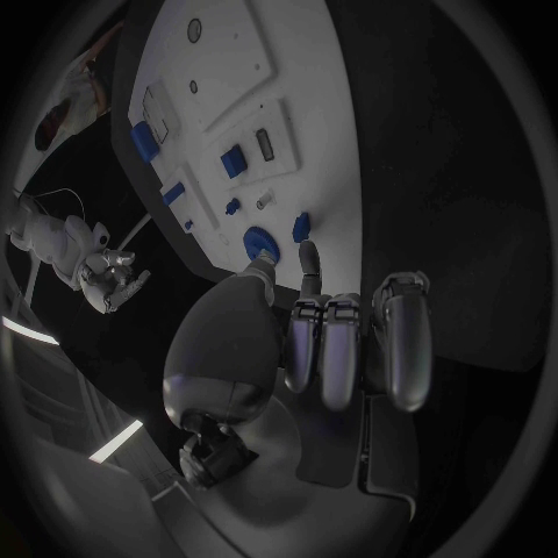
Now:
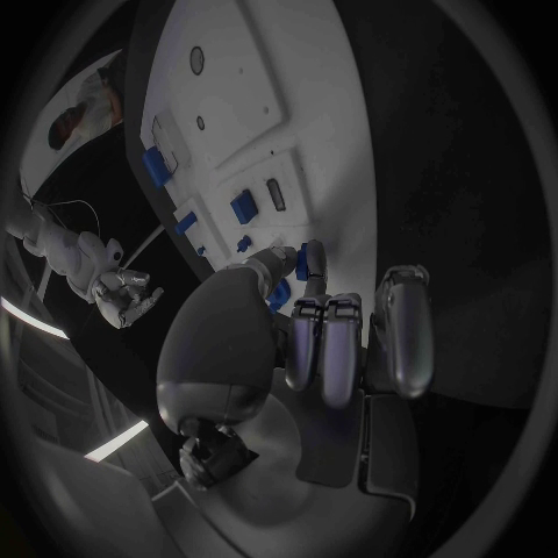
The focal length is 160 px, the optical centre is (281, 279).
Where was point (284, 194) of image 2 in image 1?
[272, 143]
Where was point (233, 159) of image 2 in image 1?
[223, 119]
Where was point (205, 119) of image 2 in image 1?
[198, 82]
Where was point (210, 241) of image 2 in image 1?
[198, 212]
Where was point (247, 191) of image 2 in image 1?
[236, 146]
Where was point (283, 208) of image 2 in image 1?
[271, 157]
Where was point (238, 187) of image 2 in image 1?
[228, 144]
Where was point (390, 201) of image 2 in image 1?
[371, 143]
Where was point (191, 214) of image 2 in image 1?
[178, 185]
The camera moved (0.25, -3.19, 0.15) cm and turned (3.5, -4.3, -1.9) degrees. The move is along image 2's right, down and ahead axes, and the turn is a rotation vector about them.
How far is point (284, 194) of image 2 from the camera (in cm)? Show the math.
Same point in image 1: (272, 143)
Lens distortion: too large to triangulate
Depth by eye ≈ 12.5 cm
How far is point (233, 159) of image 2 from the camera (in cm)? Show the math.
Same point in image 1: (223, 119)
Lens distortion: too large to triangulate
Depth by eye ≈ 14.1 cm
